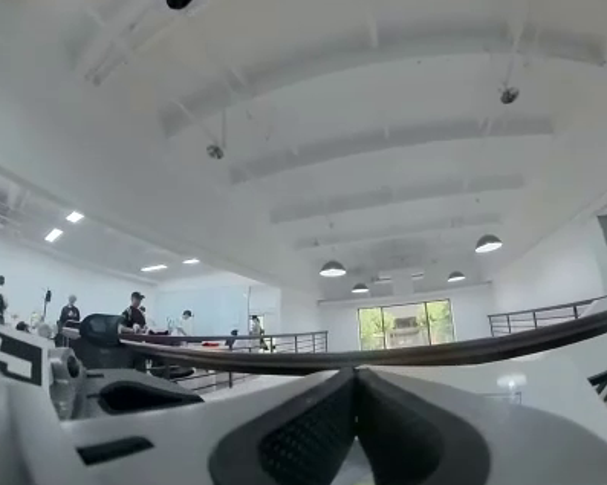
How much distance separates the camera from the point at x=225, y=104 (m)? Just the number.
2.620
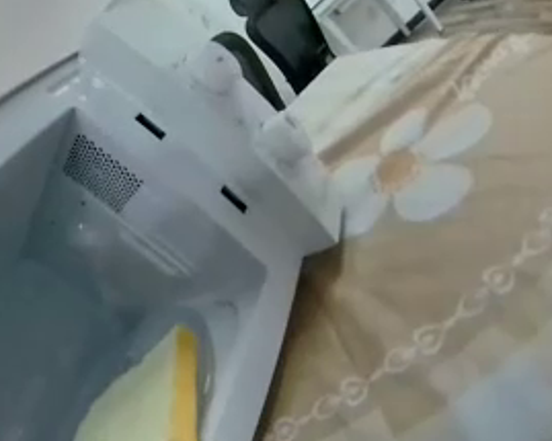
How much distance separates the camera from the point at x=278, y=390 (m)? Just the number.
0.209
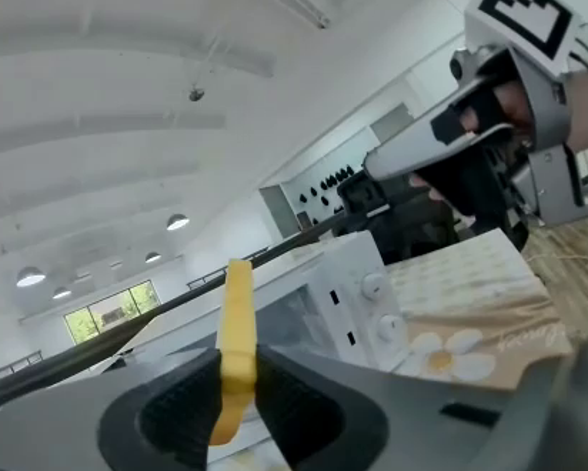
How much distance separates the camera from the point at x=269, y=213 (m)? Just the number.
5.030
